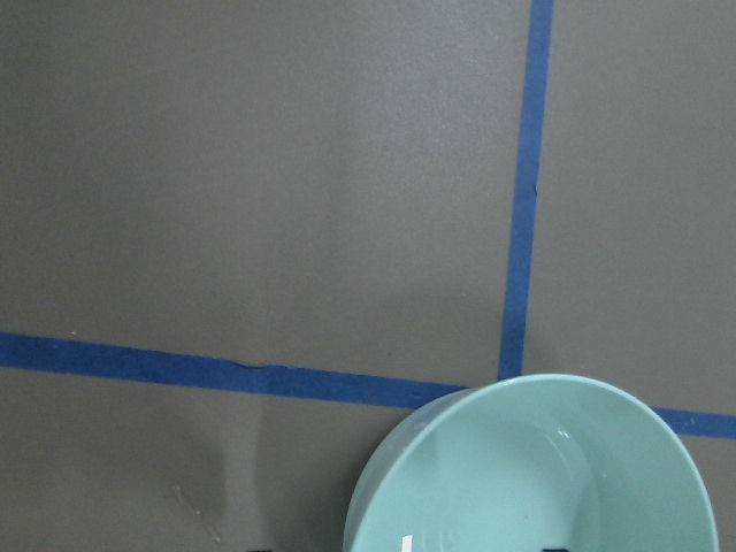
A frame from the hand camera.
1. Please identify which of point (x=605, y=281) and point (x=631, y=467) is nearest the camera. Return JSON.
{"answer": "point (x=631, y=467)"}
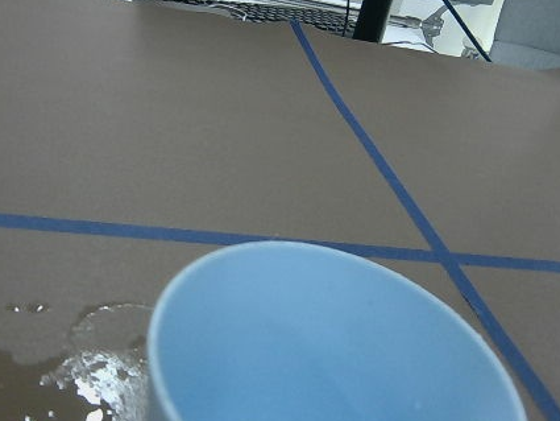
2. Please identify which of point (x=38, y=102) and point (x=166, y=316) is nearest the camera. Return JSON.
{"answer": "point (x=166, y=316)"}
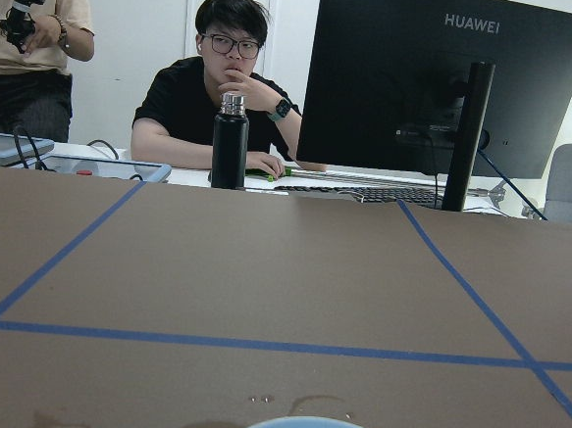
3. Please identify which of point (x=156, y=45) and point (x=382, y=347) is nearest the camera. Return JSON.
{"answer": "point (x=382, y=347)"}
